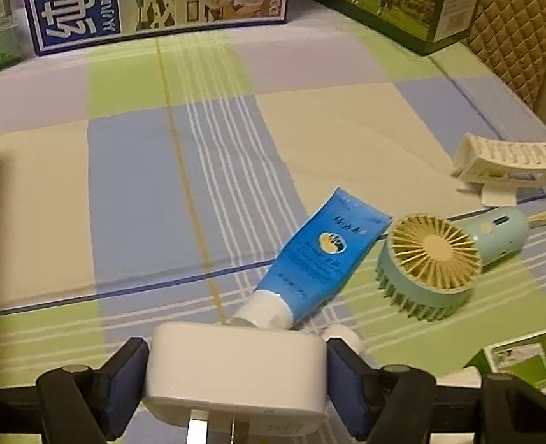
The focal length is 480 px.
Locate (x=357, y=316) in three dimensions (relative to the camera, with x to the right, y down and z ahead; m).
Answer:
(0.051, 0.056, 0.278)

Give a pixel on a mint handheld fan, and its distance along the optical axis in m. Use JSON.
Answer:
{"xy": [431, 267], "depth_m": 0.264}

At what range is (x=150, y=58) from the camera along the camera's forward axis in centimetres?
44.1

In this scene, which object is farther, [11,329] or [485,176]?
[485,176]

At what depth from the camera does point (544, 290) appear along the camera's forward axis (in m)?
0.303

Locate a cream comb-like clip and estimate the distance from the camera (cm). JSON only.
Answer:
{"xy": [504, 162], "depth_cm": 32.9}

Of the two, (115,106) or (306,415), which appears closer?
(306,415)

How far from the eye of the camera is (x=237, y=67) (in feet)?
1.448

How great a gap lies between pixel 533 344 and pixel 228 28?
1.405ft

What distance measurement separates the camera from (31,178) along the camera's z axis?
1.061 feet

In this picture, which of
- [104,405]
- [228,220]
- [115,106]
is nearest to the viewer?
[104,405]

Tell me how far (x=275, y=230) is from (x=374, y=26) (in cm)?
33.7

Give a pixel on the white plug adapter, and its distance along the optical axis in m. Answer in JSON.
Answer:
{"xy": [235, 378], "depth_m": 0.125}

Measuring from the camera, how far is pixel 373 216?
1.076 ft

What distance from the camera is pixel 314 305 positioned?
0.874ft

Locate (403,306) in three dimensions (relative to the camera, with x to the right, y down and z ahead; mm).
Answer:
(81, 52, 284)

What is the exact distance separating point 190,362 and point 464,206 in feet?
0.938

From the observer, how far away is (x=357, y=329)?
10.70 inches

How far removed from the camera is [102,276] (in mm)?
276

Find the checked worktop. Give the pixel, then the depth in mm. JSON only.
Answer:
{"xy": [135, 184], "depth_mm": 329}

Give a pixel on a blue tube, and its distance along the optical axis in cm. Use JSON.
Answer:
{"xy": [316, 267], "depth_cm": 28.5}

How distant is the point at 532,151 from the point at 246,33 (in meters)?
0.317
